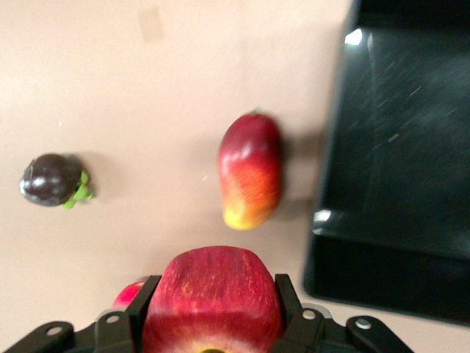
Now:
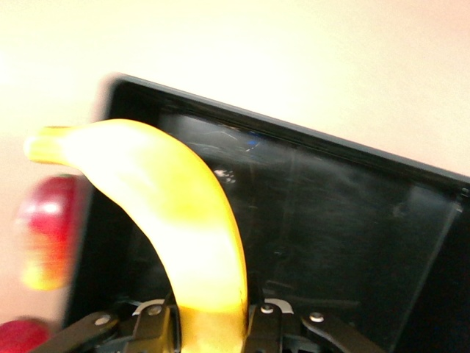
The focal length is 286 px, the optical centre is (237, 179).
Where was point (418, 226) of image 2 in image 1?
out of view
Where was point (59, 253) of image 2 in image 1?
[264, 188]
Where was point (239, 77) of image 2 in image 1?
out of view
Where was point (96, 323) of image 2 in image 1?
on the gripper
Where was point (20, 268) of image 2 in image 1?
[202, 219]
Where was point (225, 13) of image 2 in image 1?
out of view
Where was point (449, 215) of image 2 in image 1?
out of view
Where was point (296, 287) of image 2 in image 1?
out of view
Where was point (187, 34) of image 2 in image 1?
out of view
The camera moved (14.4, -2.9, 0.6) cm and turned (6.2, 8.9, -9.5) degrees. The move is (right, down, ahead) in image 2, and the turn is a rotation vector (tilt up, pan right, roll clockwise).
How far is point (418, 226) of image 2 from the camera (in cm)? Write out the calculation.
Match in image 1: out of view, so can't triangulate
Estimated depth ≈ 28.4 cm
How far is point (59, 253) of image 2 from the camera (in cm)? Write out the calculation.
Match in image 1: (264, 188)
Lens distortion: small
Corrected for the turn = (264, 188) rotated by (-6.2, -8.9, 9.5) degrees = (215, 220)
Disparity in x = 215 − 59 = 156 px
Pixels from centre = 215 − 237 = -22 px
Depth = (focal length × move right − pixels from centre × move ahead) ÷ disparity = (286 × 14.4 − (-22) × 0.6) ÷ 156 = (4118.4 − (-13.2)) ÷ 156 = 4131.6 ÷ 156 = 26.5 cm
